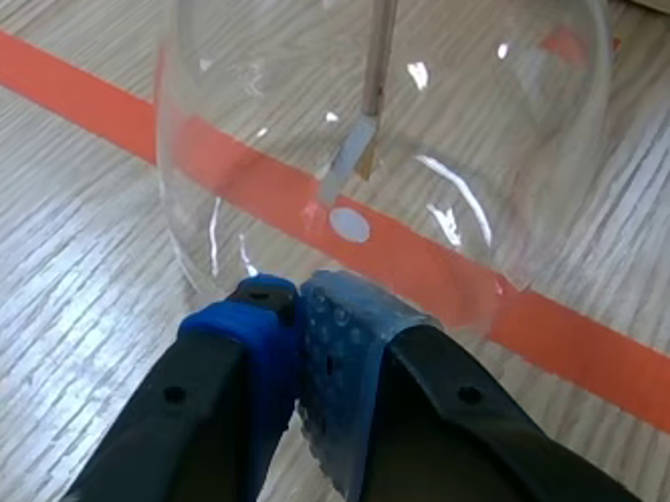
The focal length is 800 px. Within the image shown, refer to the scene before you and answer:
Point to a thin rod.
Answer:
(382, 21)

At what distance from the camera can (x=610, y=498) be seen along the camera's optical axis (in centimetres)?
8.7

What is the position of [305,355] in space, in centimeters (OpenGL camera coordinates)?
(-0.5, -1.9, -14.0)

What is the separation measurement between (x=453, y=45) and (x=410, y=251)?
90mm

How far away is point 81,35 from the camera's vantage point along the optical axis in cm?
25.7

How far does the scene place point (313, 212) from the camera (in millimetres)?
214

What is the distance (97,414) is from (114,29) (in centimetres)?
14.2

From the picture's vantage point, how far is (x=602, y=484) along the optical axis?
90 millimetres

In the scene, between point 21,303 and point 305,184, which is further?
point 305,184

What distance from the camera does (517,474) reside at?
0.09m

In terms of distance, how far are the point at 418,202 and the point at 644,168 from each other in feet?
0.23

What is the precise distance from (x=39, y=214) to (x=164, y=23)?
0.09 m

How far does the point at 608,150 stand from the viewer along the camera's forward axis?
244 millimetres

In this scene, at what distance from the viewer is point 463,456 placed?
98 mm

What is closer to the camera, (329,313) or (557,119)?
(329,313)

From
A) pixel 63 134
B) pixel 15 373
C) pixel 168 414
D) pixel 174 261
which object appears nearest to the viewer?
pixel 168 414

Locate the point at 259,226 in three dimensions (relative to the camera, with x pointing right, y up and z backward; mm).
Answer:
(-20, 6, -210)

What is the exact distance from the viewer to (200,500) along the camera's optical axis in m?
0.10
